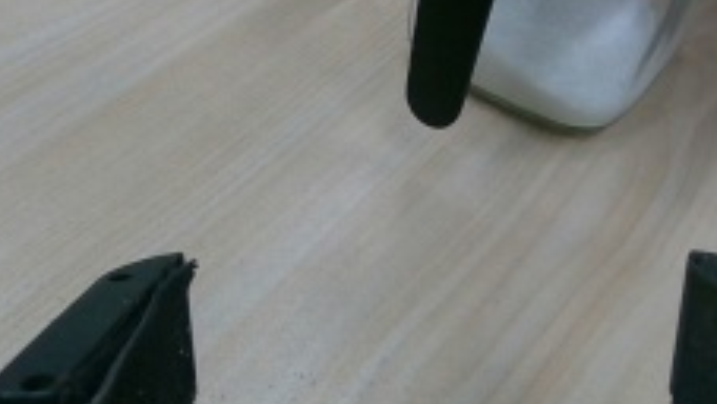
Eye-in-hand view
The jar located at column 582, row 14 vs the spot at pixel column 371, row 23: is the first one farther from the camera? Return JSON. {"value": false}
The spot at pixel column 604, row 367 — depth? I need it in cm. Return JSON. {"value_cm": 15.0}
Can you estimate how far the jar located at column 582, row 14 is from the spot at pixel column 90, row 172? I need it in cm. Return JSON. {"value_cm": 13.2}
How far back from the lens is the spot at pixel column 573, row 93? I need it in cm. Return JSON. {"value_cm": 18.8}
